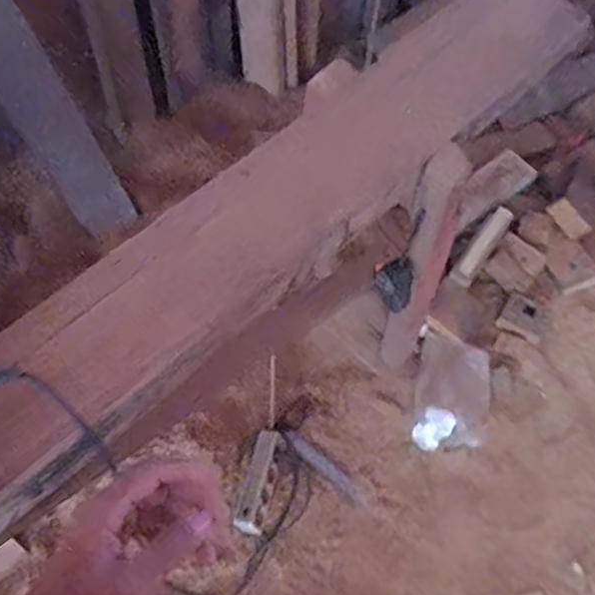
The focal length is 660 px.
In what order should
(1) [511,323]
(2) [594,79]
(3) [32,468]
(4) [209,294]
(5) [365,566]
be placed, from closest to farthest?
1. (3) [32,468]
2. (4) [209,294]
3. (5) [365,566]
4. (1) [511,323]
5. (2) [594,79]

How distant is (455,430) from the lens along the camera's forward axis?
4.609 feet

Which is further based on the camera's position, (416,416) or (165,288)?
(416,416)

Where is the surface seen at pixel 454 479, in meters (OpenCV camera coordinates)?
(0.331, 0.383, 1.395)

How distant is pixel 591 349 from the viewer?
4.942 ft

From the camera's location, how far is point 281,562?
1.27 metres

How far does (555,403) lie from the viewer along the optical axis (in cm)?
148.2

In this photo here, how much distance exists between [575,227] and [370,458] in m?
0.70

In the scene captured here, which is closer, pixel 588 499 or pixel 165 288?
pixel 165 288

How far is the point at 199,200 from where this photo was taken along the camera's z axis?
77.2cm

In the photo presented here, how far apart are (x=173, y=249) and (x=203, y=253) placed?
35 mm

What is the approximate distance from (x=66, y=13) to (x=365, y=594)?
1160 mm

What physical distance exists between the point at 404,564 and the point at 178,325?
867 mm

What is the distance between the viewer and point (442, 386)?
1428 mm

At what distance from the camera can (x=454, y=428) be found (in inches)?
55.21

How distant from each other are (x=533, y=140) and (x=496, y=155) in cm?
12.7

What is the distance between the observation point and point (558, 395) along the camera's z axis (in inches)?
58.55

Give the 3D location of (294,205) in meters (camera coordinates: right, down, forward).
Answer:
(-0.004, -0.104, 0.745)

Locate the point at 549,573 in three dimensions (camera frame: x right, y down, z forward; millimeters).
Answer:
(501, 548, 1318)

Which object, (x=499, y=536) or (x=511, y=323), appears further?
(x=511, y=323)

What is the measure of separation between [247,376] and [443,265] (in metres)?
0.51

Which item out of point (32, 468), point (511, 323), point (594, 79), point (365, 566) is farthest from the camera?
point (594, 79)

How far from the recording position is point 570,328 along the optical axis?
5.001 ft
